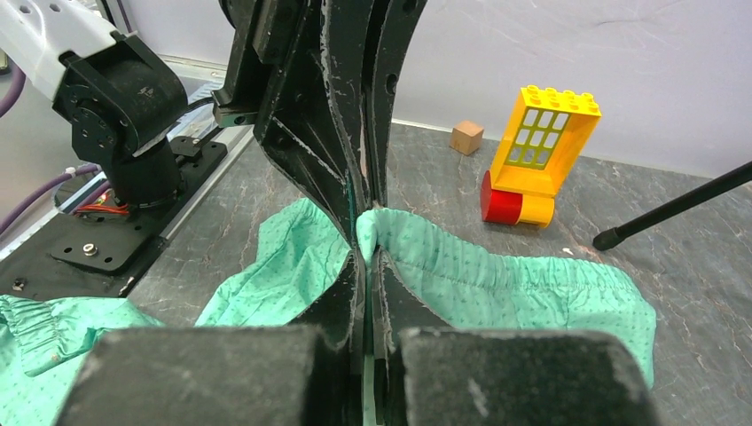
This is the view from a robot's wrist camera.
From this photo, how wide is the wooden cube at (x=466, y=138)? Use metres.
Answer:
About 0.040 m.
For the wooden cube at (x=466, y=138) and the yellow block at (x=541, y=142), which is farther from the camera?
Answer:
The wooden cube.
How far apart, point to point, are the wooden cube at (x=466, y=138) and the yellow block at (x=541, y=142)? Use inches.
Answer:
About 5.1 in.
